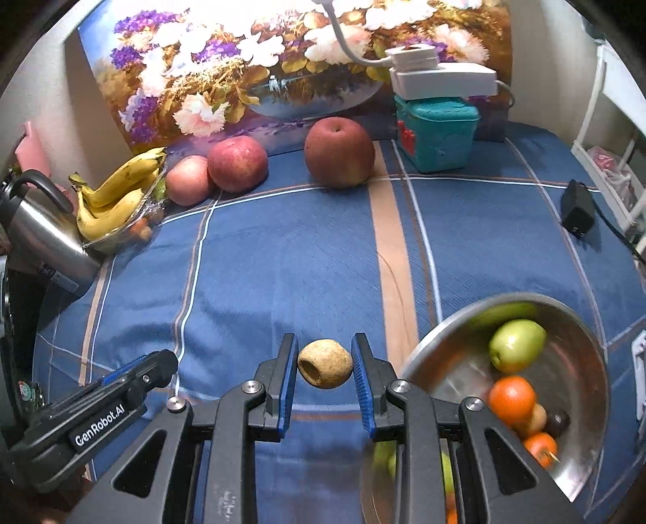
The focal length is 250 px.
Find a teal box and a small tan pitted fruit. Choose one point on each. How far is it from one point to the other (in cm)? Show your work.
Teal box: pixel (436, 133), depth ≈ 20.3 cm
Small tan pitted fruit: pixel (325, 363), depth ≈ 10.4 cm
Difference in the image plane ≈ 21.9 cm
Depth difference = 20.3 - 10.4 = 9.9 cm
Straight-line distance = √(difference in the image plane² + depth difference²) = √(21.9² + 9.9²) = 24.0 cm
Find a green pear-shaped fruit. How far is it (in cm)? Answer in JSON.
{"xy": [517, 345], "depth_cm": 13.0}
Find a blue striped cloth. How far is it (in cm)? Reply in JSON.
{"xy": [291, 258], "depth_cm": 22.9}
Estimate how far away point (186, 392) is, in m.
0.190
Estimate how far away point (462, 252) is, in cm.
19.8
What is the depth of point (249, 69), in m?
0.214
